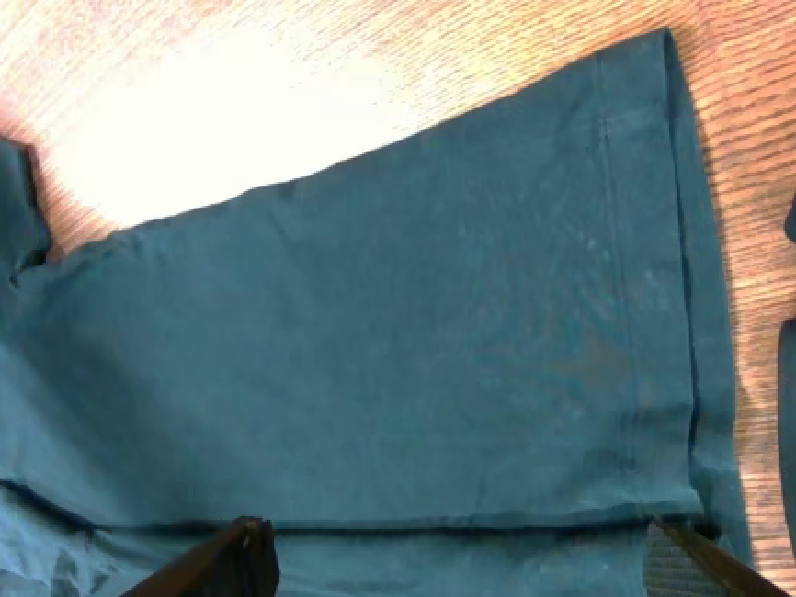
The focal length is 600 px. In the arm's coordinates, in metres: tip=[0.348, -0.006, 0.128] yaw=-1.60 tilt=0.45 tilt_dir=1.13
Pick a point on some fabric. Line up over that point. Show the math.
Fabric: pixel (388, 357)
Where the gripper would land: (616, 338)
Offset right in the image ≈ -0.097 m
Offset up in the image ≈ -0.021 m
Image right, in the arm's axes = (cos(yaw), sin(yaw)) = (cos(-1.60), sin(-1.60)) = (-0.029, -1.000)
Image up, in the arm's axes = (-sin(yaw), cos(yaw)) = (1.000, -0.029)
Move = offset right × image right + offset up × image up = -0.097 × (-0.029, -1.000) + (-0.021) × (1.000, -0.029) = (-0.018, 0.098) m
New position = tip + move = (0.348, -0.006) + (-0.018, 0.098) = (0.330, 0.092) m
Distance to move = √((-0.018)² + 0.098²) = 0.100 m
Already lined up (within 0.02 m)? 0.100 ≥ 0.02, so no
